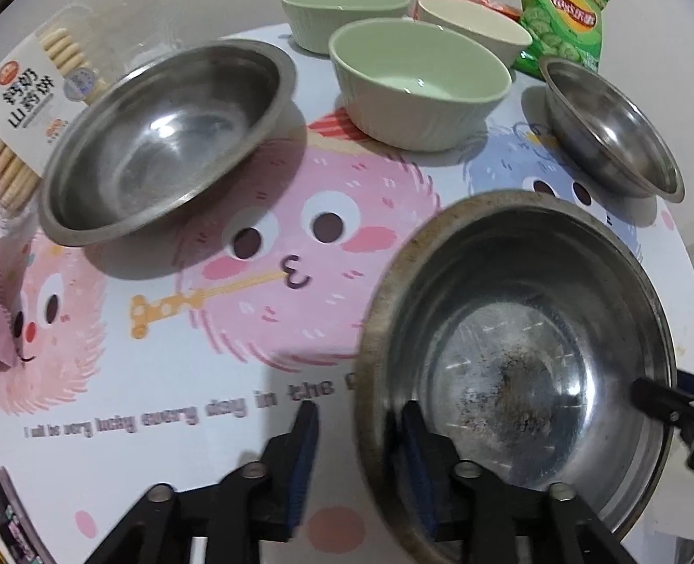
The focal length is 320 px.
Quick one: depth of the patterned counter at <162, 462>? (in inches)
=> 5.1 inches
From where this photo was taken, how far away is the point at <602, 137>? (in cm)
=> 25.0 centimetres
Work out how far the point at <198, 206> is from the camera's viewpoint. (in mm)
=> 182 millimetres
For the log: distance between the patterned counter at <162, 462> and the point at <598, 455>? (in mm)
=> 246 millimetres
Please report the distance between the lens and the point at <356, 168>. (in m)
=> 0.198 metres
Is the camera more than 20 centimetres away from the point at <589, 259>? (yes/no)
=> No
